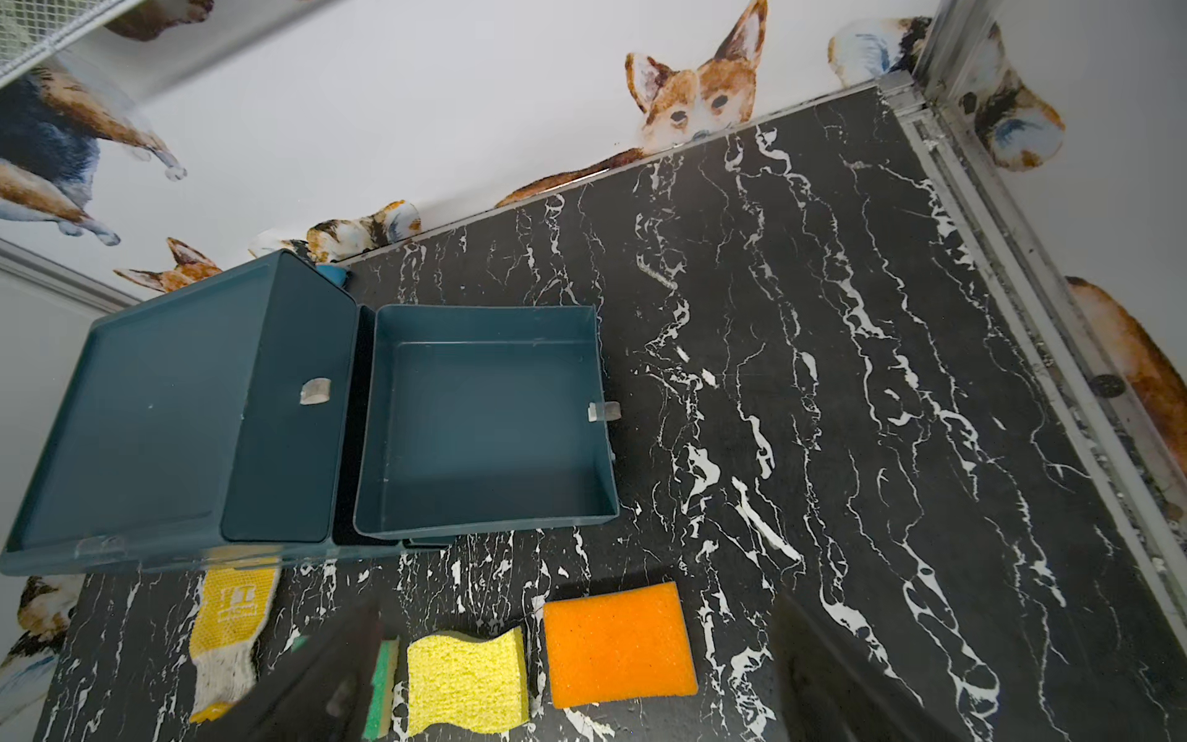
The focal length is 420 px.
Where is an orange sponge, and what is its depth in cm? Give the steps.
Pixel: (616, 637)
Edges: (548, 654), (687, 637)
Apparent size = √((687 - 548)² + (654 - 637)²) = 140 px
Physical size ≈ 11.4 cm
Distance = focal length · physical size / apparent size = 420 · 11.4 / 140 = 34.2 cm
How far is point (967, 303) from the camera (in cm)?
35.2
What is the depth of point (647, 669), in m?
0.318
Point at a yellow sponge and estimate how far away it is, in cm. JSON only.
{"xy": [467, 676], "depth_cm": 35.5}
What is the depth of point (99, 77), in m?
0.431
